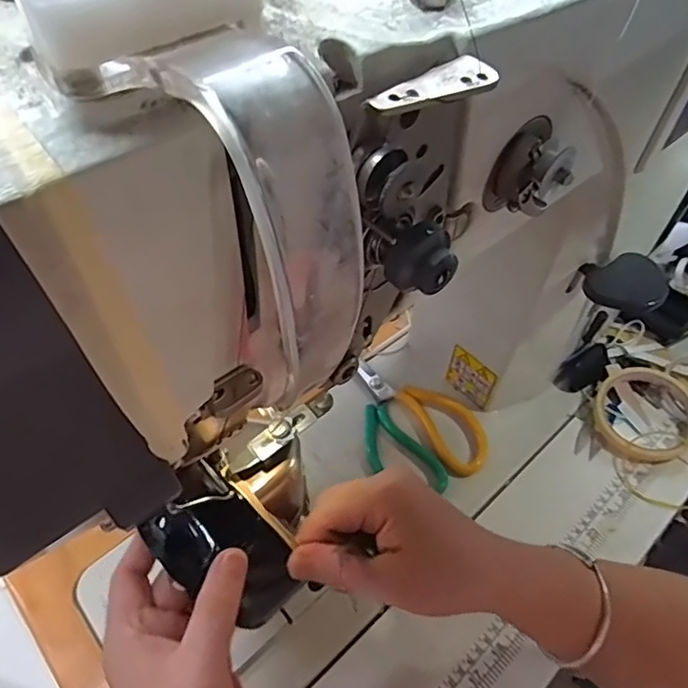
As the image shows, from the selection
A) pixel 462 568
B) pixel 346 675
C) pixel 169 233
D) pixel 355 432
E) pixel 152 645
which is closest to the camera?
pixel 169 233

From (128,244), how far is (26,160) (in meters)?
0.026

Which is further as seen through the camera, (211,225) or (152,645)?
(152,645)

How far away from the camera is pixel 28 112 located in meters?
0.113

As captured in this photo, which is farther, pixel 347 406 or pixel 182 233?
pixel 347 406

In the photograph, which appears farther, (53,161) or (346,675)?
(346,675)

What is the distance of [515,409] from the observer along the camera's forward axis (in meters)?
0.541

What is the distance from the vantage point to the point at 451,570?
1.004ft

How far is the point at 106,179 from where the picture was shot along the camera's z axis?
116mm

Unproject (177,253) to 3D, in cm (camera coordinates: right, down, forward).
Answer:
(-4.1, -2.2, 13.9)

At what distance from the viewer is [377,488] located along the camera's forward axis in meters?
0.308

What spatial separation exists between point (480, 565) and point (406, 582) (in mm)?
45

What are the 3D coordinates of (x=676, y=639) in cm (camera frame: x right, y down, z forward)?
(18.8, 16.7, 32.9)

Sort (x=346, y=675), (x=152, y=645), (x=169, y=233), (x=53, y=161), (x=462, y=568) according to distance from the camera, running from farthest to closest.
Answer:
(x=346, y=675) > (x=462, y=568) > (x=152, y=645) > (x=169, y=233) > (x=53, y=161)

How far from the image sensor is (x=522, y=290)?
1.447 feet

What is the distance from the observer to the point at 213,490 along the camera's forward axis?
0.295 metres

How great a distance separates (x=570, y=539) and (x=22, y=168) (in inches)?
19.09

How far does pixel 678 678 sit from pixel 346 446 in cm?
28.9

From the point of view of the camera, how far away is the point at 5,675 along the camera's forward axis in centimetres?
43.6

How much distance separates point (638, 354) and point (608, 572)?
0.302m

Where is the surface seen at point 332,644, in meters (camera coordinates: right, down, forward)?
(-0.008, 0.224, 0.436)

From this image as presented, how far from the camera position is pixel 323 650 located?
1.421 feet

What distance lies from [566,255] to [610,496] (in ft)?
0.753
